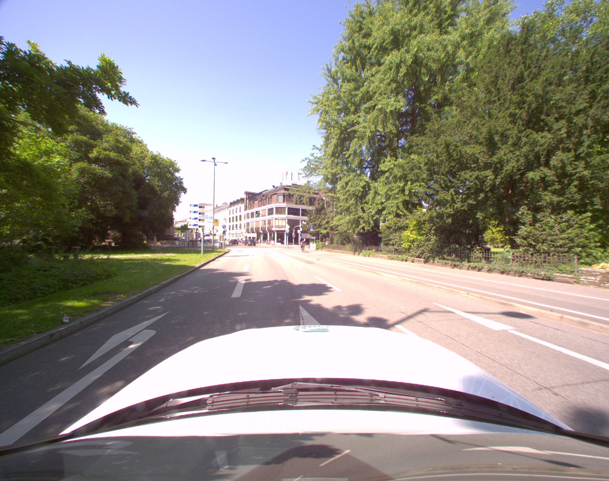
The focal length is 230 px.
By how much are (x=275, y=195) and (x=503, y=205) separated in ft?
194

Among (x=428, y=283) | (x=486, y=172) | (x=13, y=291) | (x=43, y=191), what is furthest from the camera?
(x=486, y=172)

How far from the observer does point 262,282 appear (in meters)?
8.47

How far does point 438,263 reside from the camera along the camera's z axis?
13.4 meters

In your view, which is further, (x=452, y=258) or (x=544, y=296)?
(x=452, y=258)

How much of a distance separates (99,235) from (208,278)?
22371mm

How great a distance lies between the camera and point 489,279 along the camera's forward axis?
8.76 metres

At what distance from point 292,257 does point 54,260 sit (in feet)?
52.0

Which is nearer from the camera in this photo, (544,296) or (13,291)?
(13,291)

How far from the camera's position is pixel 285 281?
8.65 metres

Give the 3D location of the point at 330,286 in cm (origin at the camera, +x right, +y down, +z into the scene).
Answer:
(75, 159, 772)

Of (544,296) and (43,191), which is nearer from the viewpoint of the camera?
(43,191)

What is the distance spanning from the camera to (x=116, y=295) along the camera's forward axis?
591cm

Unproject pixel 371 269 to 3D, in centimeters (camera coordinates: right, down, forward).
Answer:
(326, 158, 1178)

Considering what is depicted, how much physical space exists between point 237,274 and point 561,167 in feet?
47.9

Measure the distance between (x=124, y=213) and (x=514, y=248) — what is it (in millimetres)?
28217

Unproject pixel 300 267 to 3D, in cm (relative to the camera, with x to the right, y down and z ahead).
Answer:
(-51, 165, 1338)

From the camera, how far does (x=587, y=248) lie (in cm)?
909

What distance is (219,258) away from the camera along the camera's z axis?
2023 centimetres

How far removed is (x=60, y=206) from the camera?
621 cm

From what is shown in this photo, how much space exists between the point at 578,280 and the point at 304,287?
30.4 feet

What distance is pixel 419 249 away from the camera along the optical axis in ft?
48.9

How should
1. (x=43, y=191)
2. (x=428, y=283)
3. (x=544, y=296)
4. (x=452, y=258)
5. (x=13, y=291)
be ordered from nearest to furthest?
(x=13, y=291) → (x=43, y=191) → (x=544, y=296) → (x=428, y=283) → (x=452, y=258)
